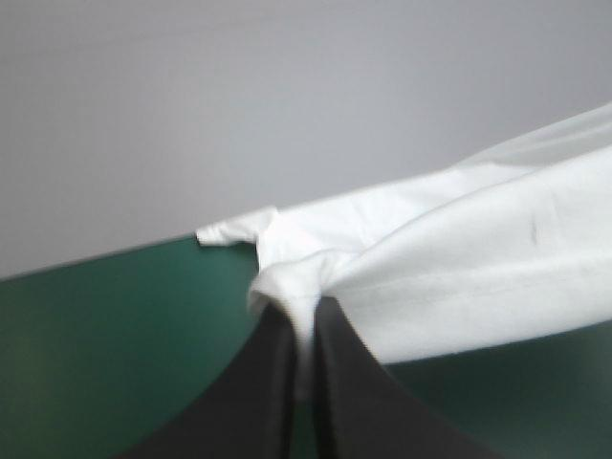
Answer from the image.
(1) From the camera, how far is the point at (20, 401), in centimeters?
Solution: 37.2 cm
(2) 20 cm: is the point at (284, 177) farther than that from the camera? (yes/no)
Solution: yes
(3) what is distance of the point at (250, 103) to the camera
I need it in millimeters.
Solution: 542 mm
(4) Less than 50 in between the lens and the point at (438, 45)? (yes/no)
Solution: yes
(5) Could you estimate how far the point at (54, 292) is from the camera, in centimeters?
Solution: 43.1 cm
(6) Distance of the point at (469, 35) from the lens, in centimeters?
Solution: 61.3 cm
